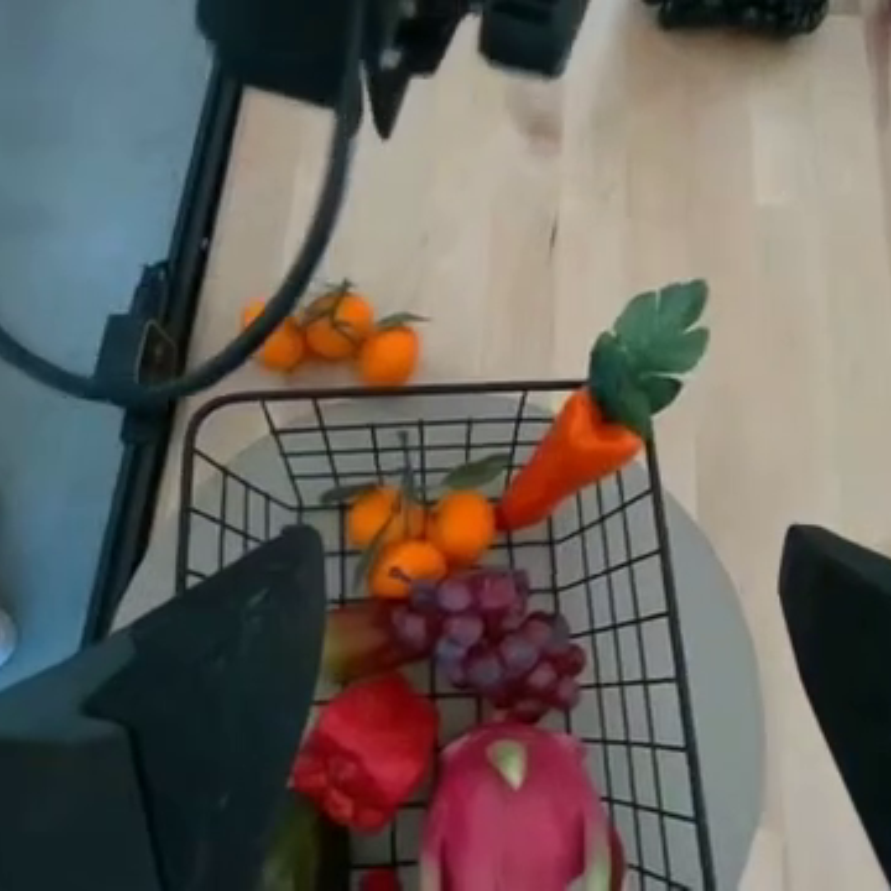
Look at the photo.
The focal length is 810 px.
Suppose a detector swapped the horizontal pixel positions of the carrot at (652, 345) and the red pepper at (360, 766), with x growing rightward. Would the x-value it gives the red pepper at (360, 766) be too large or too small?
Too large
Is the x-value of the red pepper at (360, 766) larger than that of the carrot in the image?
No
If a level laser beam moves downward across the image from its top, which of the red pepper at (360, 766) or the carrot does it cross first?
The carrot
